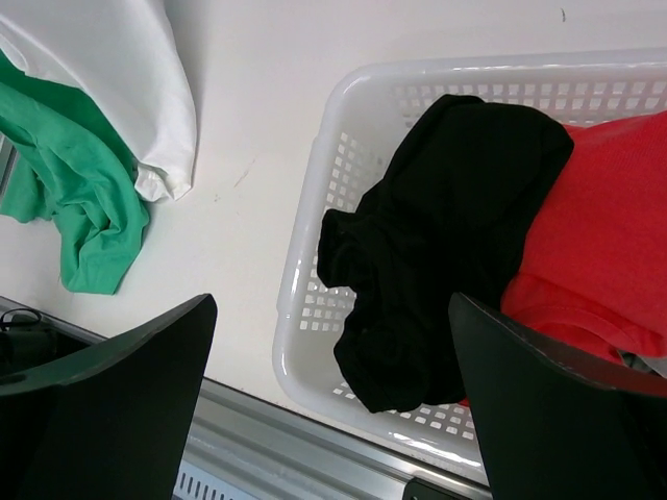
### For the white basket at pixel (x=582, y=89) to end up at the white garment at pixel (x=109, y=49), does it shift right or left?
left

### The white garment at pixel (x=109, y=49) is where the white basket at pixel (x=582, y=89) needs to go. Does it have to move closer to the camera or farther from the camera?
farther

